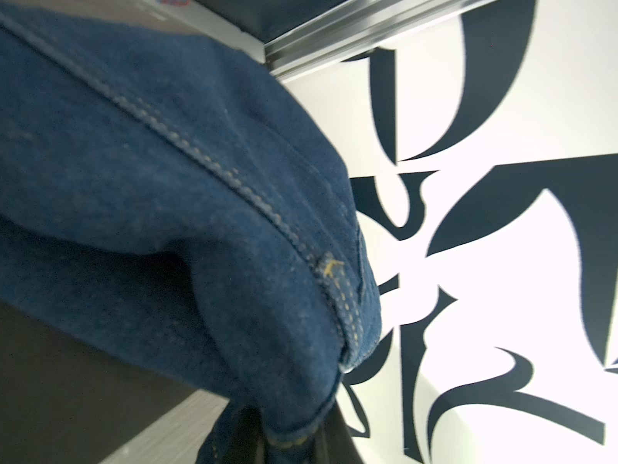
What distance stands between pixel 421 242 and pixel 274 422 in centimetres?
26.6

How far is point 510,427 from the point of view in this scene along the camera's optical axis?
0.888 ft

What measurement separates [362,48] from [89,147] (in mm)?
308

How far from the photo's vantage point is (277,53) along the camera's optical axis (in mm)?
316

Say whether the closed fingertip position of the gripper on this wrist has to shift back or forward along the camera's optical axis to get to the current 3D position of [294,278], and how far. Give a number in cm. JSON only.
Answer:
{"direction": "back", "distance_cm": 2.5}

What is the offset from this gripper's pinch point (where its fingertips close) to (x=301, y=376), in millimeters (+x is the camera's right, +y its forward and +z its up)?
(4, -30, 18)

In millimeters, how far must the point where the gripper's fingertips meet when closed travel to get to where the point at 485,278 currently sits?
248

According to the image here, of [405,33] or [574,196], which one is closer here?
[574,196]

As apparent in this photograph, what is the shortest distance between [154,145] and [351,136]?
0.943 ft

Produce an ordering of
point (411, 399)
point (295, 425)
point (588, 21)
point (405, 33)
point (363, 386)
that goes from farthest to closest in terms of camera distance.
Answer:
1. point (363, 386)
2. point (411, 399)
3. point (405, 33)
4. point (588, 21)
5. point (295, 425)

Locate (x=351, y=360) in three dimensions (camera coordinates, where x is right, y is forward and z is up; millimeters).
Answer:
(13, 79, -37)

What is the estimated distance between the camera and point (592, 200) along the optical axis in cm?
22.0

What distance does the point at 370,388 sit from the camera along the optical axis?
350mm

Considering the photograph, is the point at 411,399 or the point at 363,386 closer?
the point at 411,399

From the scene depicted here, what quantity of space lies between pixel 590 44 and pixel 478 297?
0.21m

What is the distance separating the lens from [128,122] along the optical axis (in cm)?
6.1

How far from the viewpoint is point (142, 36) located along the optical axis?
81 millimetres

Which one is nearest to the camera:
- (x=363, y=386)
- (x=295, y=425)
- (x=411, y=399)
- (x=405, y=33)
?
(x=295, y=425)

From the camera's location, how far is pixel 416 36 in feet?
0.88

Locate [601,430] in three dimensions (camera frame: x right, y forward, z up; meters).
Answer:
(0.250, 0.234, -0.159)

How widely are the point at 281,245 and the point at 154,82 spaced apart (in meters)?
0.06

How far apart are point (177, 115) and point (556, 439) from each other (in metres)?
0.39

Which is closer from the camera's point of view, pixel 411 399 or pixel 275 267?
pixel 275 267

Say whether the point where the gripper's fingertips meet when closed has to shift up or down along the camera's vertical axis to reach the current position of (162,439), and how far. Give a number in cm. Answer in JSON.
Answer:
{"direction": "down", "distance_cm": 10.2}

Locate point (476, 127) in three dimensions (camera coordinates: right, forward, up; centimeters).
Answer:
(15.7, 25.3, 9.2)

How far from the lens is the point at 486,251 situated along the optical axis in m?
0.26

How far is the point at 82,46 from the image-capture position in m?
0.07
